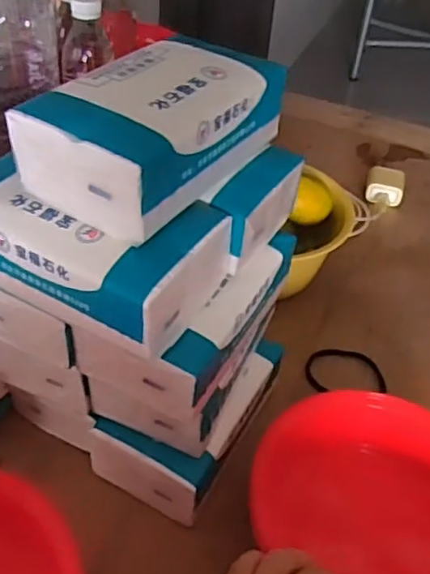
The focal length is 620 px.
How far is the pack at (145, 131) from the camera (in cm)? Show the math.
Opposite edges: (28, 191), (286, 73)
Actual size ≈ 17.1 cm
Apparent size = √((286 - 28)² + (191 - 73)²) = 284 px
Distance = focal length × actual size / apparent size = 620 × 17.1 / 284 = 37.3 cm
